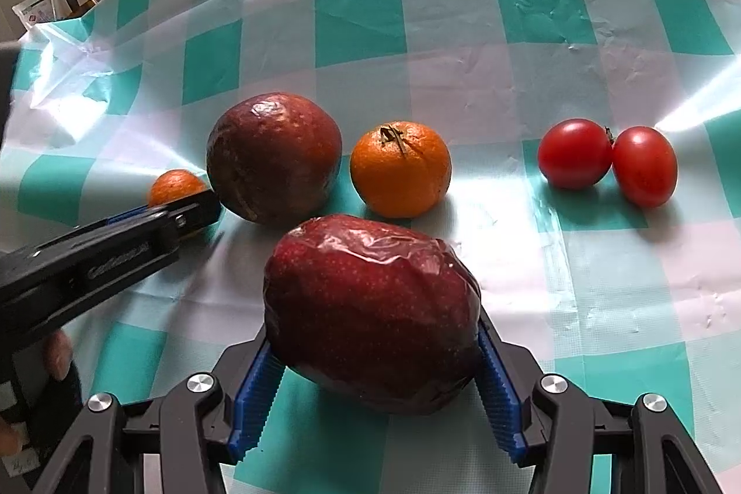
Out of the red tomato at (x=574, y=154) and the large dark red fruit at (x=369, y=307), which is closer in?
It's the large dark red fruit.
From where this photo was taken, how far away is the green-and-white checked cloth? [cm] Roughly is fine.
Around 18 cm.
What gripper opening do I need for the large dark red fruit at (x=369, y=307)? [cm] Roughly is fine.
6 cm
